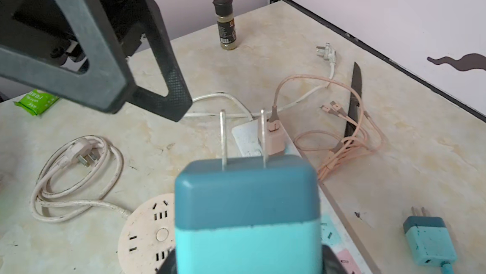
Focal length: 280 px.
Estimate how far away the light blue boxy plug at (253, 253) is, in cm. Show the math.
Physical size ≈ 4.0 cm
Edge pixels: (176, 258), (321, 250)
Size in pixels = √((321 - 176)² + (258 - 250)²) = 145 px
Depth = focal length × physical size / size in pixels = 280 × 4.0 / 145 = 7.7 cm
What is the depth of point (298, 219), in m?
0.078
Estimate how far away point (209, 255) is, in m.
0.077
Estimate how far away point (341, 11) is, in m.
0.705
